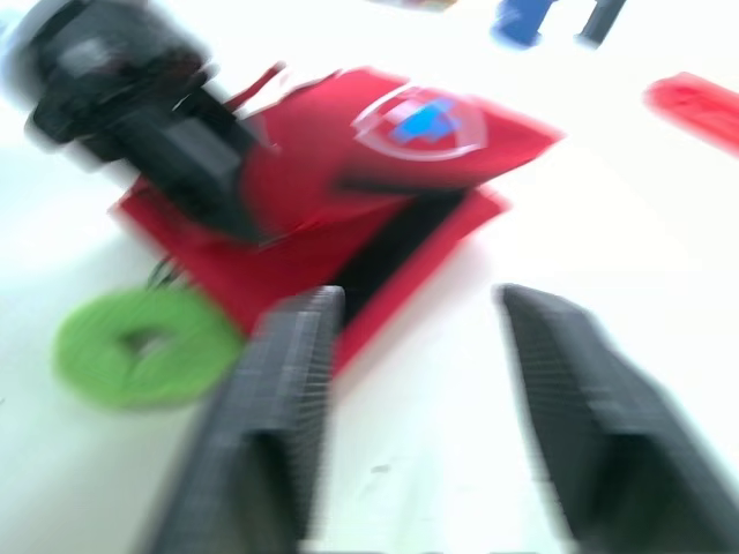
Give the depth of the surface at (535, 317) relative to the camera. about 8.2 centimeters
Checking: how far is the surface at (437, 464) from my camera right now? about 20.2 centimeters
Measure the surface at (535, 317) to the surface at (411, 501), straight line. about 14.0 centimeters
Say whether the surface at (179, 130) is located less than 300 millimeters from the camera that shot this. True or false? true
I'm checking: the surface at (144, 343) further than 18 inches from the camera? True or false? false
